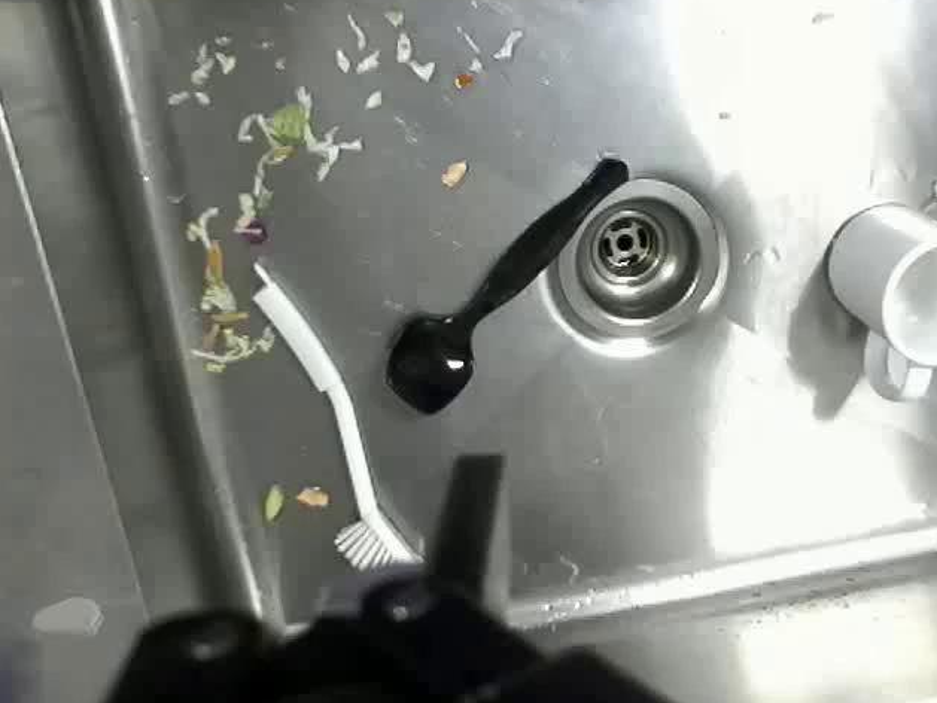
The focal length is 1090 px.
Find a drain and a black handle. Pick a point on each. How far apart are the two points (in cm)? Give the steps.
Drain: pixel (639, 270), depth ~ 76.4 cm
Black handle: pixel (534, 247), depth ~ 73.0 cm
Gap in the image plane ~ 7.3 cm
Depth gap = 76.4 - 73.0 = 3.4 cm
Distance = sqrt(gap in the image plane**2 + depth gap**2) = sqrt(7.3**2 + 3.4**2) = 8.1 cm
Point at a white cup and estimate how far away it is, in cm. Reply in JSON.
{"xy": [918, 277], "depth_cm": 69.2}
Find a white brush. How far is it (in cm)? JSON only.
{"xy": [368, 541], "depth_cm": 77.7}
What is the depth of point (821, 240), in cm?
76.6
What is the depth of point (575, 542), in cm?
81.7
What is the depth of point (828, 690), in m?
0.747
